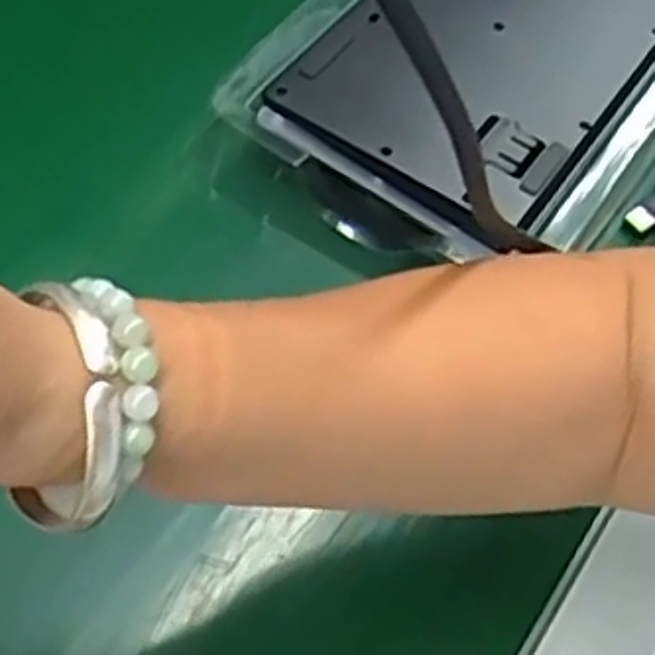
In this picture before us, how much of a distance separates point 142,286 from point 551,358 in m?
0.322

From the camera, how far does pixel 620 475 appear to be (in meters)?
0.351

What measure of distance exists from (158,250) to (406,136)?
0.153 metres

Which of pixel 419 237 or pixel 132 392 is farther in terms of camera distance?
pixel 419 237

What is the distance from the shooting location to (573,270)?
34.1cm

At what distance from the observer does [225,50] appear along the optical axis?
56.5 centimetres

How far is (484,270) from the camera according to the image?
33.0cm

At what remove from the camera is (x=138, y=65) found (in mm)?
565

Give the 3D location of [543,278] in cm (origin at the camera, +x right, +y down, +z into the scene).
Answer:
(6.5, -1.5, 33.4)

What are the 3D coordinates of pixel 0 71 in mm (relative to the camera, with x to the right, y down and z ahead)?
(-166, -130, 560)

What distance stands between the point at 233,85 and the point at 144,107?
82 millimetres

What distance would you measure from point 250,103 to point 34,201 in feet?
0.557

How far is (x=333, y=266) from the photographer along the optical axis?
1.663 ft

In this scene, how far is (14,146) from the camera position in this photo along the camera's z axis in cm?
58.7

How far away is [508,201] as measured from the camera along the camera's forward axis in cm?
48.3

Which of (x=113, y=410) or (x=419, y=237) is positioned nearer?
(x=113, y=410)

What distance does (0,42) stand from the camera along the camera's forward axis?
0.551 meters

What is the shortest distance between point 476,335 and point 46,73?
1.118 ft

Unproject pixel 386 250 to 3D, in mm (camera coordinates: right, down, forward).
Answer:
(26, -34, 495)
